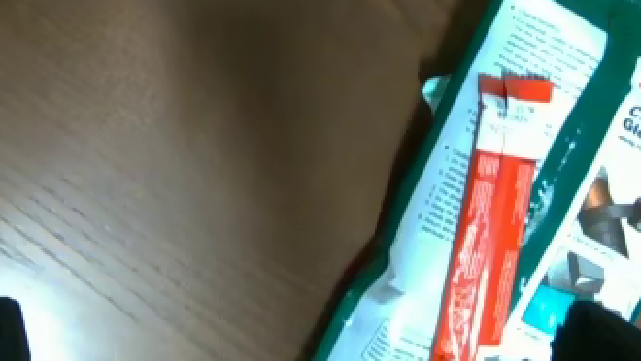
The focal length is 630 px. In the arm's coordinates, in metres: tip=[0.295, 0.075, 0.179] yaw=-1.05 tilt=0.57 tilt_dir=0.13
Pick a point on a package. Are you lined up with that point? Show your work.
Package: pixel (607, 22)
Where the gripper would land: (181, 215)
Error right in the picture ≈ 0.179 m
Error up in the picture ≈ 0.087 m
Picture right, in the arm's axes = (cos(yaw), sin(yaw)) = (cos(-1.05), sin(-1.05)) = (0.498, -0.867)
Picture up, in the arm's axes = (-sin(yaw), cos(yaw)) = (0.867, 0.498)
Move = error right × picture right + error up × picture up = 0.179 × (0.498, -0.867) + 0.087 × (0.867, 0.498) = (0.165, -0.112) m
New position = tip + move = (0.295, 0.075) + (0.165, -0.112) = (0.460, -0.037) m
Distance to move = √(0.165² + (-0.112)²) = 0.199 m
Lined up (within 0.02 m)? 0.199 ≥ 0.02, so no
